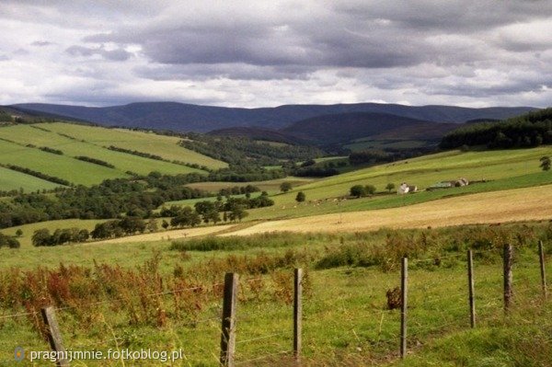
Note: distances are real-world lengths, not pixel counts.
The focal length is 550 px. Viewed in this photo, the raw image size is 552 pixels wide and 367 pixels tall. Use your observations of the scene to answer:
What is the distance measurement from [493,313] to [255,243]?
2351 centimetres

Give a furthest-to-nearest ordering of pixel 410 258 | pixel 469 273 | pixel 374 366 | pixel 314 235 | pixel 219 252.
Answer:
pixel 314 235
pixel 219 252
pixel 410 258
pixel 469 273
pixel 374 366

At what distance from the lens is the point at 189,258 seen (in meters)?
29.4

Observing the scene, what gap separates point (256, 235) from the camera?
131 feet

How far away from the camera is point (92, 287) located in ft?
57.0

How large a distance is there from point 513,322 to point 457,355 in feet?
6.58

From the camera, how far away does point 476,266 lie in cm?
2303

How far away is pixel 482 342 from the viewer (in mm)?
9711

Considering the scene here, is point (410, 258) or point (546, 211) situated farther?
point (546, 211)

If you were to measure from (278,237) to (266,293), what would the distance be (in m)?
20.9

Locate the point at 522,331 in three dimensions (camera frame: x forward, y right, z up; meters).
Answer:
(9.57, 4.26, -2.56)

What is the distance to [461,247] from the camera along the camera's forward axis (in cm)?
2634

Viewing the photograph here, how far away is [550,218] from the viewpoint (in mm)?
38719

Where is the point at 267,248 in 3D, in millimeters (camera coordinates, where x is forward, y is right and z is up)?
(34094, -539, -4029)

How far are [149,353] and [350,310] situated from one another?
6963mm

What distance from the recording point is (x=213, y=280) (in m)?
20.0

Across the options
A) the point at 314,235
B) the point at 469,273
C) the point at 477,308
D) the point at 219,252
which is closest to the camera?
the point at 469,273

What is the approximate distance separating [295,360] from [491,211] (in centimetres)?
4483

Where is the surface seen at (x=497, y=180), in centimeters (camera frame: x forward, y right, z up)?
(7694, 3080, 38)

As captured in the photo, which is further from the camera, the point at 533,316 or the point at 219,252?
the point at 219,252

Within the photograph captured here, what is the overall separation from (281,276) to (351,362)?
7.86 meters

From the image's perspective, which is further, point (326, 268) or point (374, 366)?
point (326, 268)

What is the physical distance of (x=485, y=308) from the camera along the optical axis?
47.6 feet
